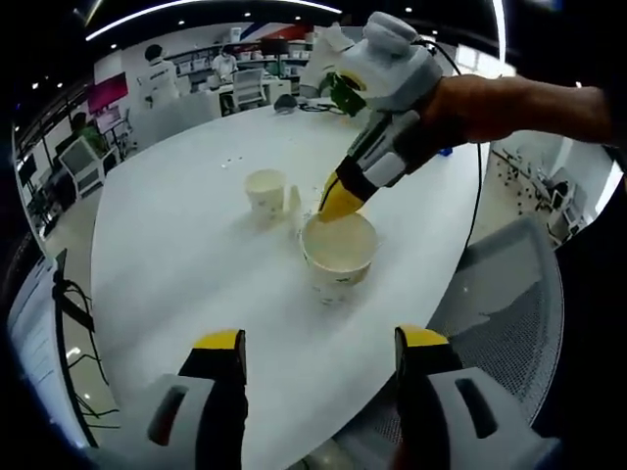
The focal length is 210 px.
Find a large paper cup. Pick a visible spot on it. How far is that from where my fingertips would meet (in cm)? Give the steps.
Where the fingertips would meet: pixel (313, 314), depth: about 12.4 cm
Large paper cup: pixel (265, 185), depth: about 31.4 cm
Ahead = object depth - fingertip depth = 31.4 - 12.4 = 19.0 cm
Right of the fingertips: about -8.1 cm
Down from the fingertips: about -12.8 cm
Total distance = sqrt(ahead^2 + right^2 + down^2) = sqrt(19.0^2 + (-8.1)^2 + (-12.8)^2) = 24.3 cm
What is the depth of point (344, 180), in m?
0.17
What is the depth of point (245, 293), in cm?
27.5
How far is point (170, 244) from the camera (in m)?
0.32
